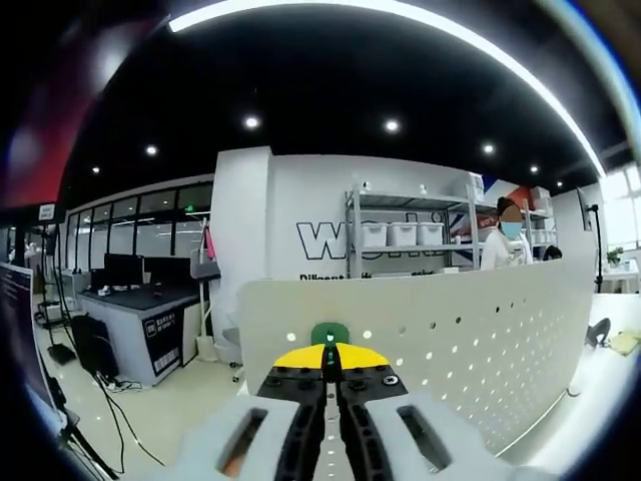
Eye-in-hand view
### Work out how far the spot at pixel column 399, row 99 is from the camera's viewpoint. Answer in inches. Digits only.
77.0

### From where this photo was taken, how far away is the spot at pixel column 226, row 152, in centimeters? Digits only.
233.7

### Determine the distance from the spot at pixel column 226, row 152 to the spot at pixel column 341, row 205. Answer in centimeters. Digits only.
165.8

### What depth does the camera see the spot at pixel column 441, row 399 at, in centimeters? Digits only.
13.1

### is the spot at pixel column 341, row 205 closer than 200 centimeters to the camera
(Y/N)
N.

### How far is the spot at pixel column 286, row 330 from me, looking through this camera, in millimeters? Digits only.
130

